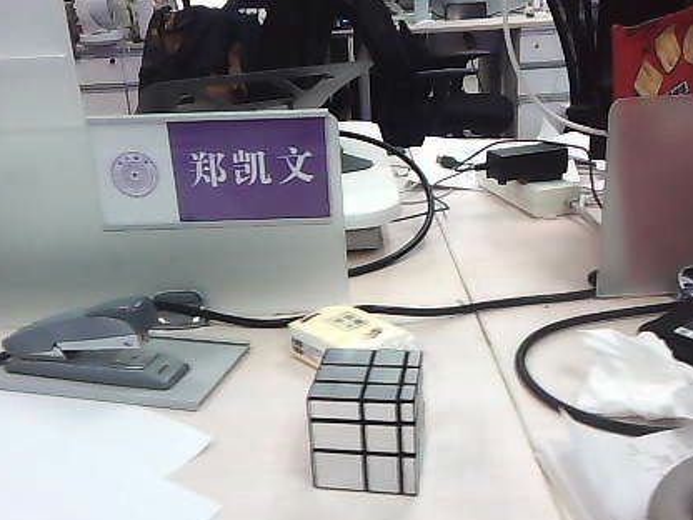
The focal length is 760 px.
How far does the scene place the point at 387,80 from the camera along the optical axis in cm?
338.9

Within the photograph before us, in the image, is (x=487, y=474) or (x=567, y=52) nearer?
(x=487, y=474)

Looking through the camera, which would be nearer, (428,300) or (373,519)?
(373,519)

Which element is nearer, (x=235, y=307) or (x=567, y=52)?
(x=235, y=307)

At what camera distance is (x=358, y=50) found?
3.398 meters

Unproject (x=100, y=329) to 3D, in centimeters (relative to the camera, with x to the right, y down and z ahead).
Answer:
(-16.9, 4.8, 52.1)

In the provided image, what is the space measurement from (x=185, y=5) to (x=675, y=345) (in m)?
3.067

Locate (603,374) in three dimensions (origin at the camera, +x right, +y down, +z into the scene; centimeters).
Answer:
(16.4, 7.3, 48.4)

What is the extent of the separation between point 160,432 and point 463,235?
42.1cm

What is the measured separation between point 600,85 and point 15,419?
59.9 cm

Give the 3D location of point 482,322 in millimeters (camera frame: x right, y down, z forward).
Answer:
(107, 49, 596)

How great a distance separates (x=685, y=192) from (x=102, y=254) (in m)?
0.466

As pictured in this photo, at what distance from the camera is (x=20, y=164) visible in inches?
22.99

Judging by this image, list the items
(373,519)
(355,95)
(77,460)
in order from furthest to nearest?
(355,95)
(77,460)
(373,519)

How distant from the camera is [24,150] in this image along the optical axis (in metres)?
0.580

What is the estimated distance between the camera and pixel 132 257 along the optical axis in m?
0.611

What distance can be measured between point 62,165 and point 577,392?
41.0 centimetres

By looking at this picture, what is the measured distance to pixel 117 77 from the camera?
11.615 ft

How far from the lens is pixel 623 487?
1.271 ft

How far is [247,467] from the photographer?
0.433 meters

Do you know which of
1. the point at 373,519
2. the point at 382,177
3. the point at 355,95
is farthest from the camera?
the point at 355,95

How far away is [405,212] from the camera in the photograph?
0.875 metres

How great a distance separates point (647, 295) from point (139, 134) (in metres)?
0.427
